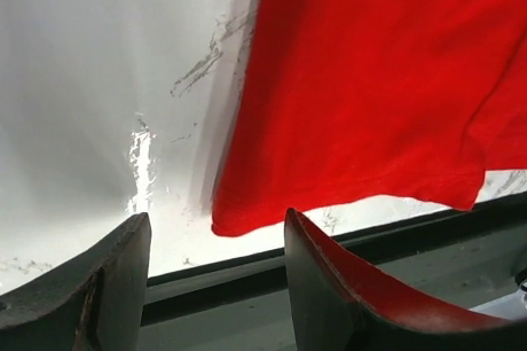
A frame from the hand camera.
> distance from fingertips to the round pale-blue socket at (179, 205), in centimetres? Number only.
Round pale-blue socket not visible
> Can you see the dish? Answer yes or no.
No
> Give the pixel coordinates of the t-shirt.
(386, 51)
